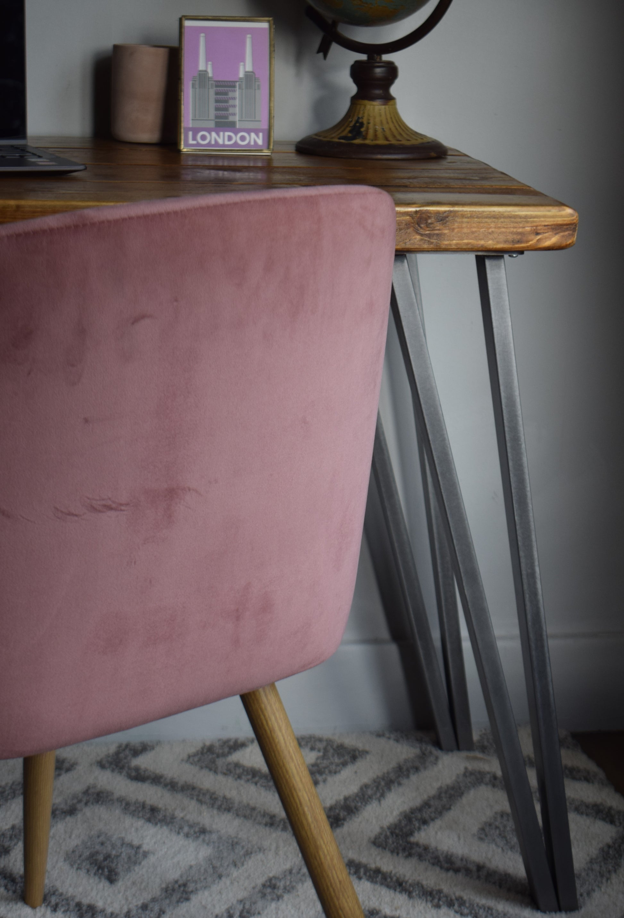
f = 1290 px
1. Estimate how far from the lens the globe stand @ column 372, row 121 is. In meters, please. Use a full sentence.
By my estimate, the globe stand @ column 372, row 121 is 1.50m from the camera.
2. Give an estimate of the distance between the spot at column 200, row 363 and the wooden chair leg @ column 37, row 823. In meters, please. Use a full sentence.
From the spot at column 200, row 363 to the wooden chair leg @ column 37, row 823 it is 0.63m.
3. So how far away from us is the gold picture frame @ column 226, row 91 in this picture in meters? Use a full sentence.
By my estimate, the gold picture frame @ column 226, row 91 is 1.47m from the camera.
